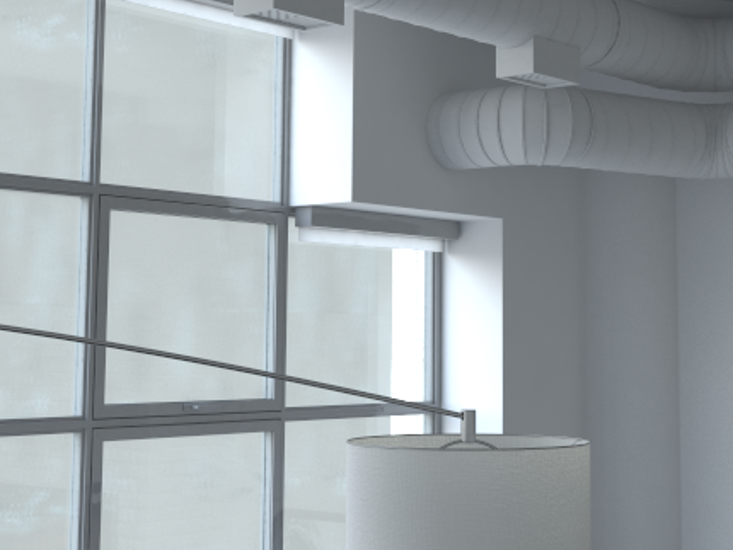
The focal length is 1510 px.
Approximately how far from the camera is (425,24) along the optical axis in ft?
16.3

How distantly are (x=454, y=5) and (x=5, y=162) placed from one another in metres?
19.6

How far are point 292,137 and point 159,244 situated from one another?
2034 centimetres

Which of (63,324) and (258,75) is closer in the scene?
(63,324)

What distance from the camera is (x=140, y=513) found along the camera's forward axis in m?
24.9

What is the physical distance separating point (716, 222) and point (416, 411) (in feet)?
5.16

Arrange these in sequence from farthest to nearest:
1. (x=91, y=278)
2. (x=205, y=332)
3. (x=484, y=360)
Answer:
(x=205, y=332)
(x=484, y=360)
(x=91, y=278)

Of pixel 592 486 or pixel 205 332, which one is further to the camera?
pixel 205 332

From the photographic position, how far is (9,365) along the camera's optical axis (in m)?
23.2

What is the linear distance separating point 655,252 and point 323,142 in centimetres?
179

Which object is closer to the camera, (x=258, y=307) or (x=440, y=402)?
(x=440, y=402)

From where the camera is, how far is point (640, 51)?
18.8 ft

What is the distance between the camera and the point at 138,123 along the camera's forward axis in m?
25.9

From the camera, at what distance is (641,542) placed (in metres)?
6.57

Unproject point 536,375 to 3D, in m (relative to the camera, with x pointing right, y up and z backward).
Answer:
(0.72, -0.42, -6.41)

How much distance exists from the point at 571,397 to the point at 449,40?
5.54ft

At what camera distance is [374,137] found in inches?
223

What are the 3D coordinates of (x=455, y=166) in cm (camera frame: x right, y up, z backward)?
(35, 43, -592)

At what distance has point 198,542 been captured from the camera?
25757 millimetres

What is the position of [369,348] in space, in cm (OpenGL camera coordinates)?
(6, -137, -2876)

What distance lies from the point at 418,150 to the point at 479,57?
0.58 metres

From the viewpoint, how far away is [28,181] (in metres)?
4.90

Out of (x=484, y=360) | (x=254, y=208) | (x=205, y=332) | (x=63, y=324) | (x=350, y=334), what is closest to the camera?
(x=254, y=208)
